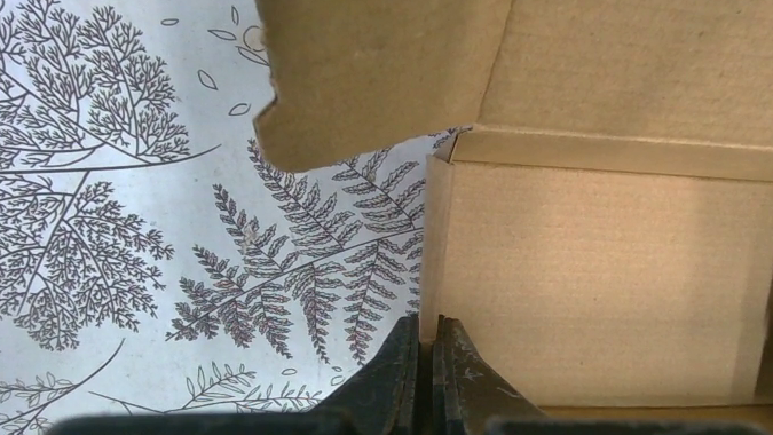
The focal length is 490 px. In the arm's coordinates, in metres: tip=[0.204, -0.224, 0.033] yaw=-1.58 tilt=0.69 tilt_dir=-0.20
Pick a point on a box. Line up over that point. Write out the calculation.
Box: at (693, 118)
Where the gripper would land: (425, 310)
Gap right in the picture: about 0.055 m
Gap up in the picture: about 0.061 m
Picture right, in the arm's axes = (cos(yaw), sin(yaw)) = (cos(-1.58), sin(-1.58)) = (-0.009, -1.000)
Picture up, in the arm's axes = (-sin(yaw), cos(yaw)) = (1.000, -0.009)
Move = gap right * picture right + gap up * picture up = 0.055 * (-0.009, -1.000) + 0.061 * (1.000, -0.009) = (0.061, -0.056) m
New position = tip + move = (0.204, -0.224) + (0.061, -0.056) = (0.265, -0.280) m
Distance to move = sqrt(0.061^2 + (-0.056)^2) = 0.083 m
Lined up before the move (within 0.02 m)? 0.083 >= 0.02, so no
